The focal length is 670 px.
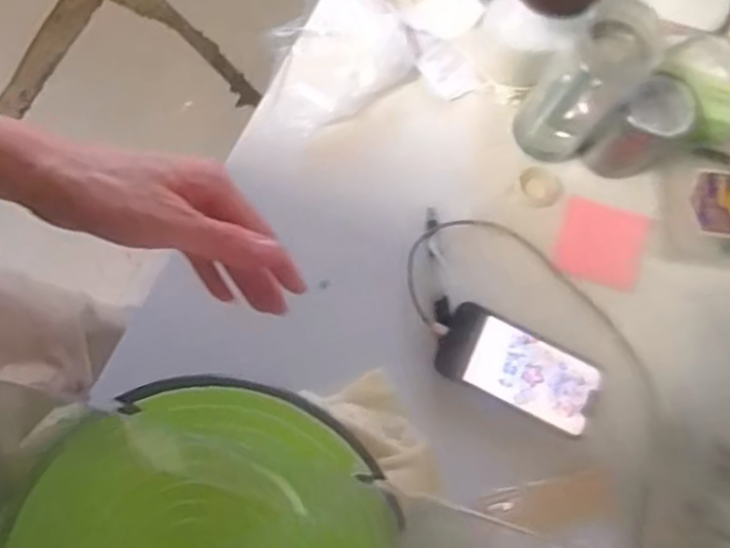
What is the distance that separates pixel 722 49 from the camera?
2.063 ft

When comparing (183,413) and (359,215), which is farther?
(359,215)

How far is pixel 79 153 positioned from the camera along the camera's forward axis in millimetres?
340

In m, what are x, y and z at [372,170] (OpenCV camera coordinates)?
(0.006, -0.102, 0.661)

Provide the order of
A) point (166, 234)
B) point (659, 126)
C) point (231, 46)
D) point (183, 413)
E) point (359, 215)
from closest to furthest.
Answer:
point (166, 234) < point (183, 413) < point (659, 126) < point (359, 215) < point (231, 46)

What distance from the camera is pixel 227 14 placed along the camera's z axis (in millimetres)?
1797

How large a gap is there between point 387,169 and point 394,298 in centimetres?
12.9

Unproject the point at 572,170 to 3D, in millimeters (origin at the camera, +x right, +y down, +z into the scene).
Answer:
(211, -107, 703)

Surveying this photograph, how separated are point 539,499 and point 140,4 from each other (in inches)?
55.55

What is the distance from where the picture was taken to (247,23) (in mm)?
1799

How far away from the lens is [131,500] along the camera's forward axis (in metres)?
0.466

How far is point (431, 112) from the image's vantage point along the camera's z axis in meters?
0.679

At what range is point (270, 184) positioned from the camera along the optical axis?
2.170 ft

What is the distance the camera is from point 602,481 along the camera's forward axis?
611mm

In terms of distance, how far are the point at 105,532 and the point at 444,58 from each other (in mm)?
529

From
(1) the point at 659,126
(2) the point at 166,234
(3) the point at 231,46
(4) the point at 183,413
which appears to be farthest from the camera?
(3) the point at 231,46

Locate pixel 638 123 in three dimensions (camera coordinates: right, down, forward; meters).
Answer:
(0.234, -0.131, 0.591)

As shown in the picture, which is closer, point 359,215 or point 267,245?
point 267,245

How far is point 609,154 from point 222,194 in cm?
44.6

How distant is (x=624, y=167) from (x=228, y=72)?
3.659 ft

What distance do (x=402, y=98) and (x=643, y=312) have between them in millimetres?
307

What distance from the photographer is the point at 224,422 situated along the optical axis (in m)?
0.485

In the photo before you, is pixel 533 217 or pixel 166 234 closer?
pixel 166 234
